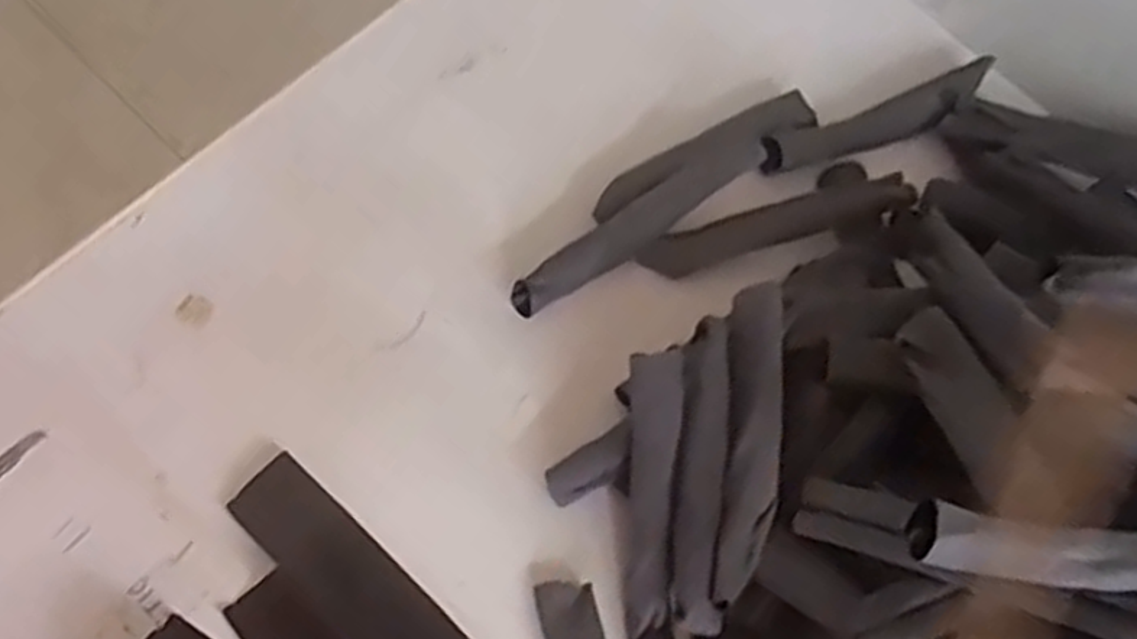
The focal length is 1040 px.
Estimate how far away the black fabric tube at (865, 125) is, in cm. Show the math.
Edge pixels: (761, 165), (980, 85)
Actual size ≈ 16.5 cm
Size in the image = √((980 - 761)² + (165 - 85)²) = 233 px
Distance from the camera = focal length × actual size / size in the image = 1040 × 16.5 / 233 = 73.6 cm
